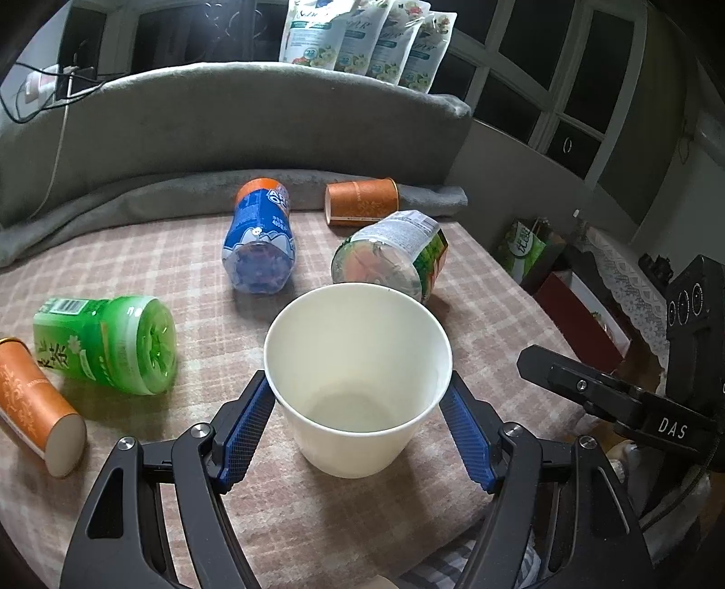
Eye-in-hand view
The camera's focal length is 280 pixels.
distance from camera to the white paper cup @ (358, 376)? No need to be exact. 0.16 m
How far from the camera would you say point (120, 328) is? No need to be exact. 0.12 m
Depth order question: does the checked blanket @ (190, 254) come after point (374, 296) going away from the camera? Yep
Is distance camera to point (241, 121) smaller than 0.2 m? Nope
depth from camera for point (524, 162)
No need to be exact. 0.50 m
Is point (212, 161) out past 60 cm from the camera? Nope
